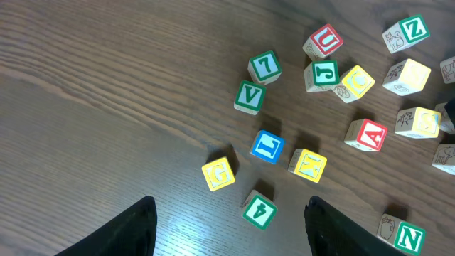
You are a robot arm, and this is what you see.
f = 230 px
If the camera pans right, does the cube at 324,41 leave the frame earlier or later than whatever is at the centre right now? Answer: Later.
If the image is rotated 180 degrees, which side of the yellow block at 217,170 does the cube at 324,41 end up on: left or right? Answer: Left.
